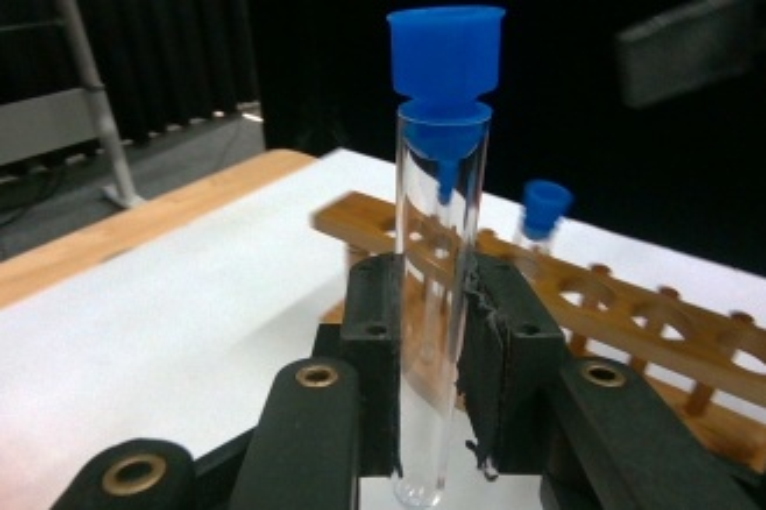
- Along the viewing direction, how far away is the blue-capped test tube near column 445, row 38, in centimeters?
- Its depth is about 5.8 centimeters.
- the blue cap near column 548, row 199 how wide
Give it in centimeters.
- Best guess: 1.5 centimeters.
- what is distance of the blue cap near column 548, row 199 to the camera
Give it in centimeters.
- Depth: 19.2 centimeters.
